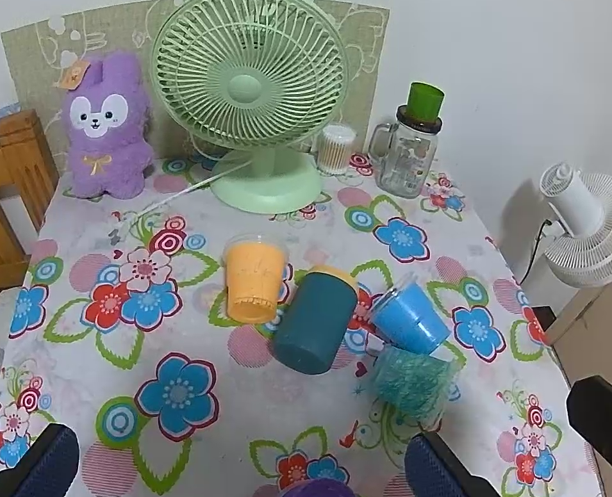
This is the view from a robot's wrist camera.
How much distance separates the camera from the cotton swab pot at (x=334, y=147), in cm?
63.2 cm

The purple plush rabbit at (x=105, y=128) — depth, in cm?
49.5 cm

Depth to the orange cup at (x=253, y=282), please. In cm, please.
40.9 cm

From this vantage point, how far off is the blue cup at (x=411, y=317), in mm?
405 mm

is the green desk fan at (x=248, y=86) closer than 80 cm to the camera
yep

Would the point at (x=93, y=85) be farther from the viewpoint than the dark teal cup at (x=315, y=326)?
yep

